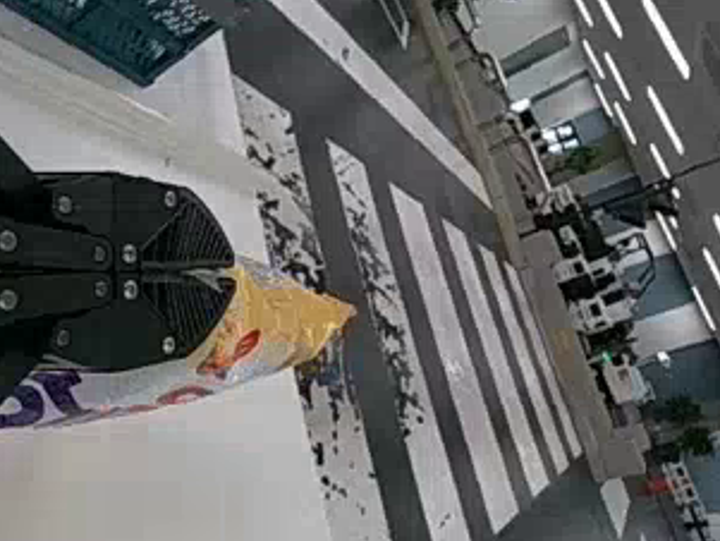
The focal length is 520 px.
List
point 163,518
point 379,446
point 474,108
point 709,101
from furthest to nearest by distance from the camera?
1. point 474,108
2. point 709,101
3. point 379,446
4. point 163,518

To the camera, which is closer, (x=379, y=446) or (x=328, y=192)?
(x=379, y=446)

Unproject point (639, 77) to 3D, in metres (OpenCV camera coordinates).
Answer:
(4.507, -3.107, 8.016)

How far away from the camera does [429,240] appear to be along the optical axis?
148.98 inches

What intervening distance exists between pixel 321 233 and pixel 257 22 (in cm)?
120.1

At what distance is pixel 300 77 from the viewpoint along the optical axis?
2928 mm

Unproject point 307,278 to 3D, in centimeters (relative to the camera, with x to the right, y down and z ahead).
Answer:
(-21.5, 3.5, 218.0)

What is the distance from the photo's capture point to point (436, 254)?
3816 millimetres

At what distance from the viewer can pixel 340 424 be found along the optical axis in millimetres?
1980

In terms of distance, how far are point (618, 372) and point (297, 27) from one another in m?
7.23

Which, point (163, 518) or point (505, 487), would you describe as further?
point (505, 487)

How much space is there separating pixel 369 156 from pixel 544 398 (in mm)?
3087

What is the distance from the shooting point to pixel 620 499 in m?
6.49

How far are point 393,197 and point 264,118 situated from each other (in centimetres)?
127.9

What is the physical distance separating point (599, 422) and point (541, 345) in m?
1.50

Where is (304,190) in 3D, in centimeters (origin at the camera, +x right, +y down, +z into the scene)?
(-25.3, -37.5, 245.3)

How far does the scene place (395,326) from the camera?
2.74 meters

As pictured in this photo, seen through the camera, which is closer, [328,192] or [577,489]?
[328,192]

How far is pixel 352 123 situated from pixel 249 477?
307.0 cm

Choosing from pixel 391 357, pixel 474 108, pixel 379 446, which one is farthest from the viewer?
pixel 474 108

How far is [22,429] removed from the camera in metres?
0.36

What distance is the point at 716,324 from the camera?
1115.8cm

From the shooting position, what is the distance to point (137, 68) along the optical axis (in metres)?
0.57
